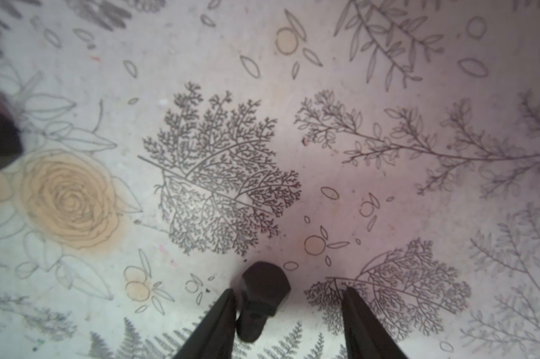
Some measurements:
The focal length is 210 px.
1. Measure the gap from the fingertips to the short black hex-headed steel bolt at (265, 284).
0.020 m
